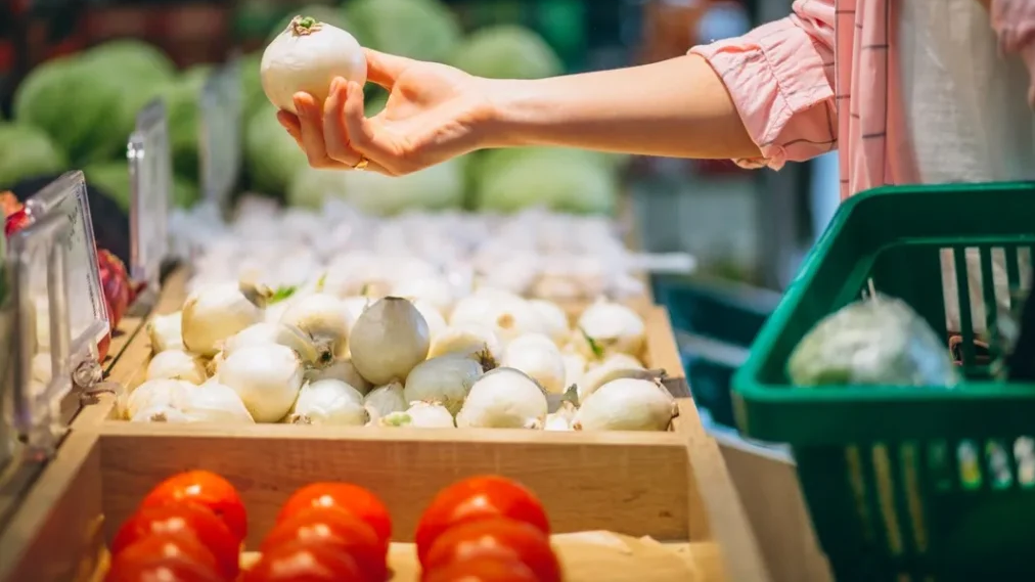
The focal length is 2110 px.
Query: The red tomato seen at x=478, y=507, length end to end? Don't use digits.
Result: Eight centimetres.
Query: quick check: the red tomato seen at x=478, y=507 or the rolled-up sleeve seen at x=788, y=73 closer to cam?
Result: The red tomato.
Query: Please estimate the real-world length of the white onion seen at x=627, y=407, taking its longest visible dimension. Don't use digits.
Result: Seven centimetres.
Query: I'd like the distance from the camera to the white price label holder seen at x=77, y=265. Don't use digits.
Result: One hundred forty-six centimetres.
